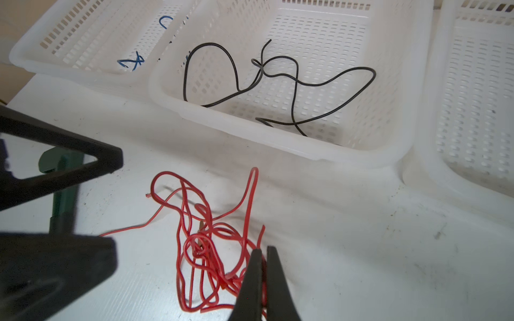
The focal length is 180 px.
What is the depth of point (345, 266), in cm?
20.0
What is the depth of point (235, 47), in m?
0.298
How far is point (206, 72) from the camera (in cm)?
25.8
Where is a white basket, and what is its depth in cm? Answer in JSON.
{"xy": [336, 36], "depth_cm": 31.9}
